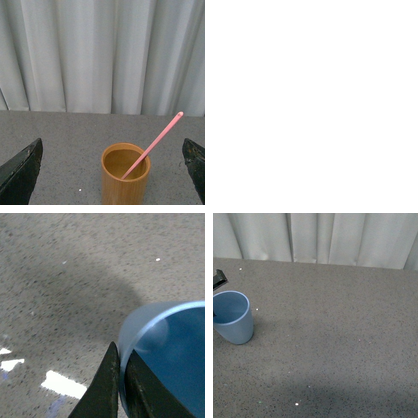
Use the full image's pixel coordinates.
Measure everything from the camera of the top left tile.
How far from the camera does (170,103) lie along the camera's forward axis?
65.2cm

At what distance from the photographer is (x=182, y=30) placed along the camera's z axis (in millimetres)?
514

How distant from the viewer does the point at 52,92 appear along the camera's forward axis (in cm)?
59.5

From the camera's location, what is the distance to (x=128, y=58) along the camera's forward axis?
0.56 metres

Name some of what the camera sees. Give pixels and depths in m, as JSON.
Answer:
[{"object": "chopstick", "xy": [157, 139], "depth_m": 0.275}]

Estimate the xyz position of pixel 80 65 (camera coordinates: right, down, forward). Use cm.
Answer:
(-7.4, -12.1, 55.6)

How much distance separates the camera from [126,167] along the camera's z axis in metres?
0.34

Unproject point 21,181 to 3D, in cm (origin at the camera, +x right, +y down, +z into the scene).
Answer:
(-3.7, 3.6, 7.4)

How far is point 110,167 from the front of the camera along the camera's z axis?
331 millimetres

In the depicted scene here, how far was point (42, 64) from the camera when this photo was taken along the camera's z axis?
53.5cm

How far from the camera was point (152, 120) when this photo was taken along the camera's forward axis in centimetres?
61.3

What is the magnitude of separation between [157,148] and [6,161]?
41.8 centimetres

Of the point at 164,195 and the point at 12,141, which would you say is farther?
the point at 12,141

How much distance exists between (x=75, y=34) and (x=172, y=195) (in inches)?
19.25

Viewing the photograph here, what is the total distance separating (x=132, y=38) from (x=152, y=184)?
0.41 m

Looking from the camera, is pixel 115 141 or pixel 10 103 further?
pixel 10 103

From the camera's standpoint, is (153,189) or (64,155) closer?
(153,189)

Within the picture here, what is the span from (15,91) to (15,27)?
211 millimetres
